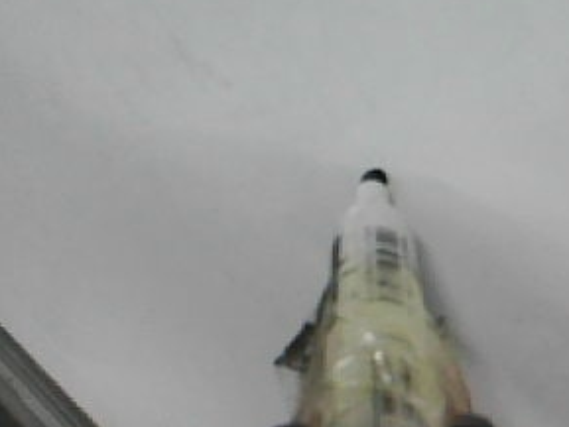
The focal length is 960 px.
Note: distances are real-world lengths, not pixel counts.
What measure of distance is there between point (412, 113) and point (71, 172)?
0.106 meters

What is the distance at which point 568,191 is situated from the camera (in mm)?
160

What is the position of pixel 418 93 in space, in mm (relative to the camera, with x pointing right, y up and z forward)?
(25, 22, 177)

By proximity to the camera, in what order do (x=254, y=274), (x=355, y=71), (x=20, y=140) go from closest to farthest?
(x=355, y=71)
(x=254, y=274)
(x=20, y=140)

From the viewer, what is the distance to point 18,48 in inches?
9.95

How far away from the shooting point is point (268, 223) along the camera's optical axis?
210 mm

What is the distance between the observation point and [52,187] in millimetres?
257

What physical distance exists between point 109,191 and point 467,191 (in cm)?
10.3

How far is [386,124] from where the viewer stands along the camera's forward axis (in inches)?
7.20

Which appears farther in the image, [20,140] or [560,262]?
[20,140]

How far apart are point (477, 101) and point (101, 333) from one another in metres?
0.132

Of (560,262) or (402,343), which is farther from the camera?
(560,262)

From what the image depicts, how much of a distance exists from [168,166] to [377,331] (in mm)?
104

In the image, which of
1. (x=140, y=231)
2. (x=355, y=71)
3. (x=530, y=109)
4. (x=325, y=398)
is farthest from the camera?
(x=140, y=231)

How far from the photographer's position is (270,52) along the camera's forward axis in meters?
0.199

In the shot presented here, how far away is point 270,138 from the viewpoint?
20.4cm

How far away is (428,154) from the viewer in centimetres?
17.8

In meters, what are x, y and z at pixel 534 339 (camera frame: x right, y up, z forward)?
(0.045, -0.023, 0.171)

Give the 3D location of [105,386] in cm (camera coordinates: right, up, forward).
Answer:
(-4.7, -4.6, 26.3)

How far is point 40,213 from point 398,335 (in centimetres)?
15.3

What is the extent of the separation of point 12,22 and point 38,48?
1.1 cm

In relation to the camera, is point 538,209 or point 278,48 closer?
point 538,209

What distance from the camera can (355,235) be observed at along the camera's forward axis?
0.530 feet
